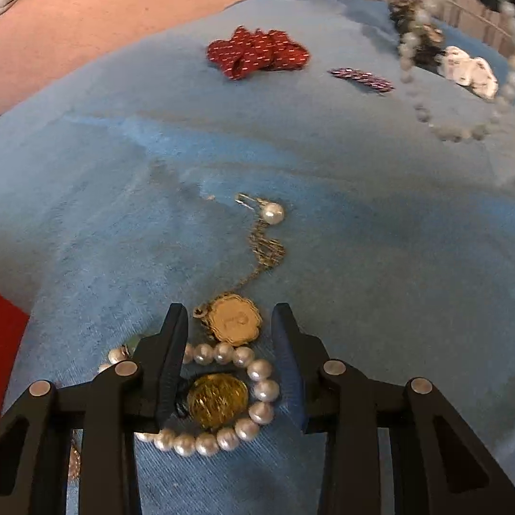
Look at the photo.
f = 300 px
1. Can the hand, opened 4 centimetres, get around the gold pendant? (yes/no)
Yes.
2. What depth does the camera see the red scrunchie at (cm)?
22.9 centimetres.
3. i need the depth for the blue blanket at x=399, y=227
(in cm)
14.5 centimetres.
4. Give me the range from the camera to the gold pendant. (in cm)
12.4 centimetres.
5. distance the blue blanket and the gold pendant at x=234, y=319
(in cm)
10.4 centimetres.
